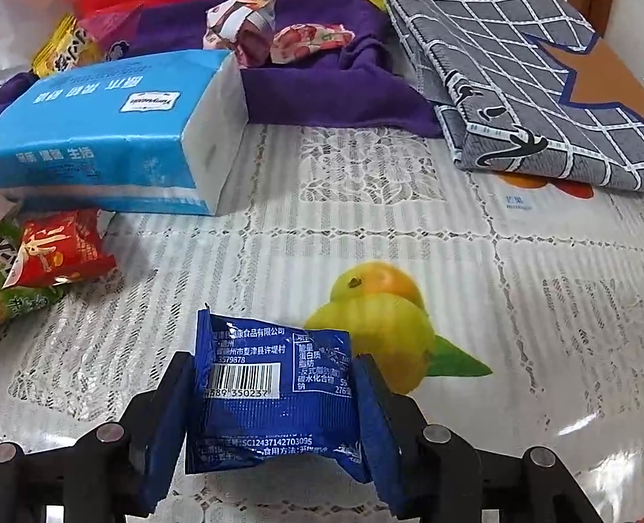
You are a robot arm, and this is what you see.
(1) Find the depth of the checked cloth located at (538, 66).
1) 263 mm
2) 157 mm
Solution: 1)
(2) I want to know how far the spot at pixel (279, 7) is from the camera.
1) 121 mm
2) 198 mm
3) 323 mm
4) 74 mm
Solution: 3)
(3) The blue snack pack located at (274, 399) or the spot at pixel (82, 224), farther from camera?
1) the blue snack pack located at (274, 399)
2) the spot at pixel (82, 224)
Solution: 2)
(4) distance from camera to the spot at pixel (463, 2)?
1) 932 mm
2) 543 mm
3) 316 mm
Solution: 3)
